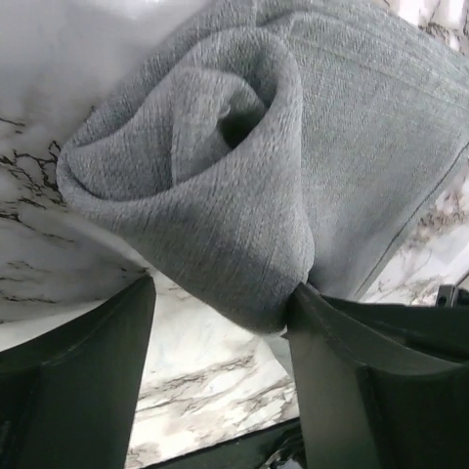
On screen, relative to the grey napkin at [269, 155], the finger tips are lower.
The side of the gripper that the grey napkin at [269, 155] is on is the right.
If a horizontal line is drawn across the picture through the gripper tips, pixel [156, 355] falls below it.
